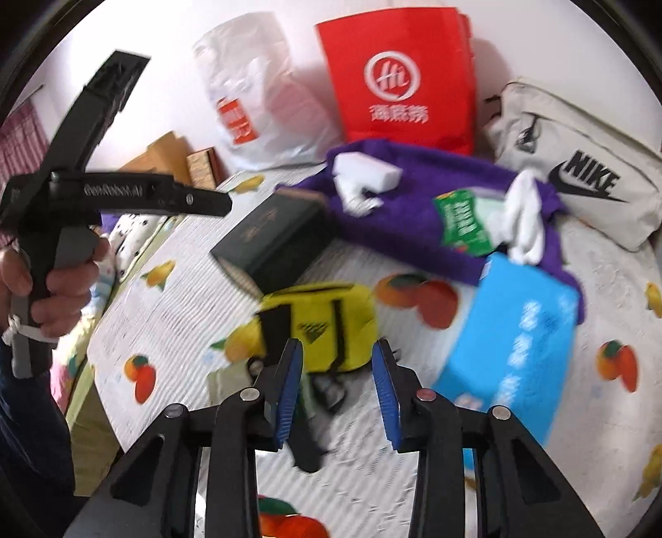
Query: Check which of the spot at (369, 83) and the spot at (360, 315) is farther from the camera.
Result: spot at (369, 83)
Query: Is the gap between the camera and the yellow pouch seen at (322, 323) smaller than 10 cm?
Result: No.
Query: camera-to-spot at (180, 349) minus camera-to-spot at (368, 380)? Answer in cm.
Result: 5.4
Query: Depth reading at the spot at (353, 174)? Answer in cm.
Result: 32.8
Query: What's the straight distance from the yellow pouch seen at (322, 323) over to the spot at (360, 315)? Answer in cm.
Result: 3.6
